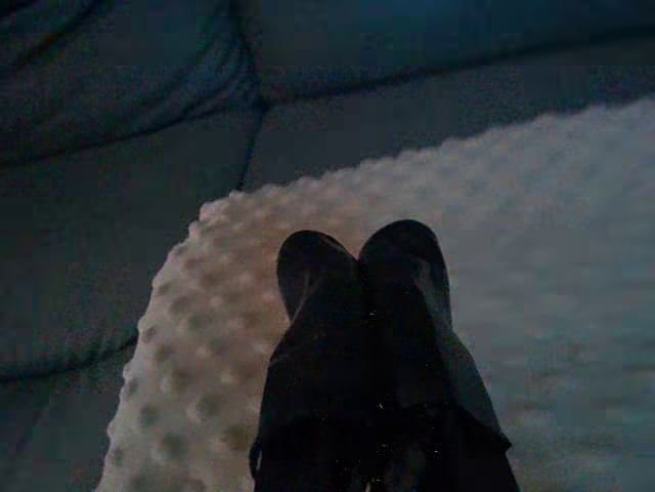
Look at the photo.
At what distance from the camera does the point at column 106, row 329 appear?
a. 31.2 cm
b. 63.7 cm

a

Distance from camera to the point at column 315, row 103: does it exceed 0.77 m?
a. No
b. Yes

a

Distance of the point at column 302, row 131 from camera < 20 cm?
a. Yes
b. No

b

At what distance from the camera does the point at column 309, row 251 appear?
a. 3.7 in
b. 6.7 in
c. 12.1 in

a

